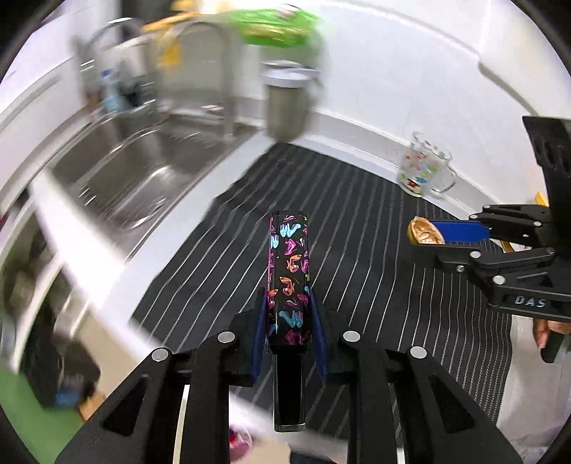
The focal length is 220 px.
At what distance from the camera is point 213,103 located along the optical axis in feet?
1.299

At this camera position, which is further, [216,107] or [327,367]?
[216,107]

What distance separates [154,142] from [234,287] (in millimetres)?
510

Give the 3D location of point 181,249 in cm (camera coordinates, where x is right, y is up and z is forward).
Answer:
(-14.7, -1.1, 27.9)

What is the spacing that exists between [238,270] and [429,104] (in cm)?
46.2

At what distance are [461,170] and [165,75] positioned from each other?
877 mm

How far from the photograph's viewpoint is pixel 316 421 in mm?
177

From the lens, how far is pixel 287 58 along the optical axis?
0.354 m

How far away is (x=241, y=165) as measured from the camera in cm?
38.6

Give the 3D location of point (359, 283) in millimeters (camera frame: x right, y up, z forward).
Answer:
(94, -55, 275)

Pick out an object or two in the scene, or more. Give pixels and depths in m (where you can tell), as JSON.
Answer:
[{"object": "sink", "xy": [143, 168], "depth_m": 0.517}, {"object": "desk", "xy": [351, 238], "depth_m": 0.315}, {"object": "striped cloth", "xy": [357, 221], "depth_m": 0.334}, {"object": "steel canister", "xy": [287, 104], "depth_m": 0.368}, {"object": "glass mug", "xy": [427, 168]}, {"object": "patterned black tube", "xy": [288, 271], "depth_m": 0.115}]

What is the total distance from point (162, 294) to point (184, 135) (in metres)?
0.409

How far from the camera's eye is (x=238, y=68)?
407mm

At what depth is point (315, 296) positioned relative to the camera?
108 millimetres

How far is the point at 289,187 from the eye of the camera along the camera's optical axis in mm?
361

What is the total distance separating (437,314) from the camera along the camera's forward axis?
0.255m

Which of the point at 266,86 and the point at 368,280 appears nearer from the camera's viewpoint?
the point at 368,280

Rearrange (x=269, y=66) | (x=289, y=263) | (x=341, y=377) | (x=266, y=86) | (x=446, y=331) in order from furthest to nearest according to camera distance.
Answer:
1. (x=266, y=86)
2. (x=269, y=66)
3. (x=446, y=331)
4. (x=289, y=263)
5. (x=341, y=377)
